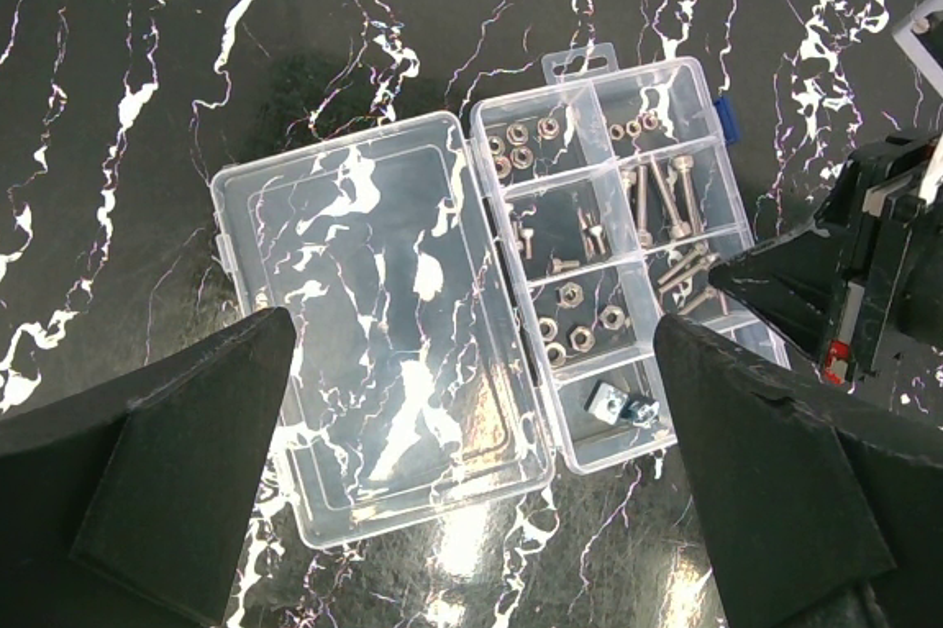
To line the gripper up with the box at (423,263), it needs to move 3.2 cm to the left.
The fingertips would come level with the box at (423,263) after a forward move of 14.3 cm.
